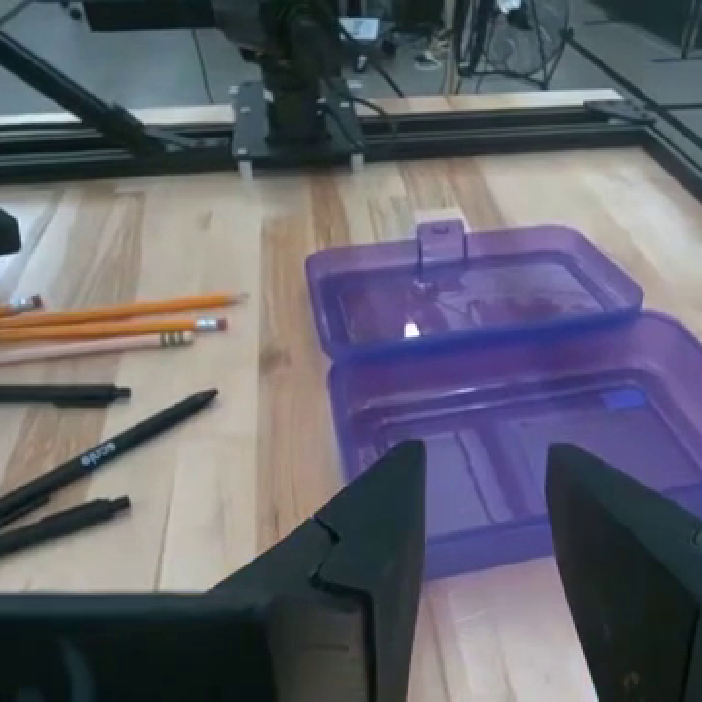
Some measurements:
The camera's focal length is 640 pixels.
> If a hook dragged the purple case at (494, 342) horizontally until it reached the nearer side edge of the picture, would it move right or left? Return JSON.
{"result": "right"}
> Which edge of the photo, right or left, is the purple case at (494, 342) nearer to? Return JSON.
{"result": "right"}
